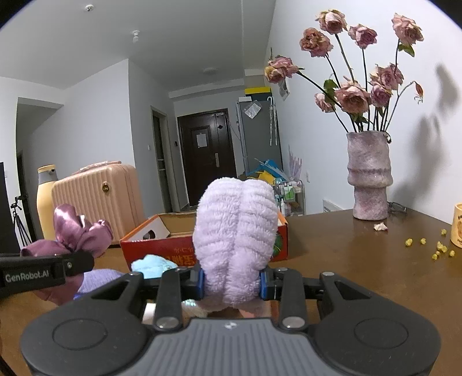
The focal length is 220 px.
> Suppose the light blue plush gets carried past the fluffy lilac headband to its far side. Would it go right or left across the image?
right
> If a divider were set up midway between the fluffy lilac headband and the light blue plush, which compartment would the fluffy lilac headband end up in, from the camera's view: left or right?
right
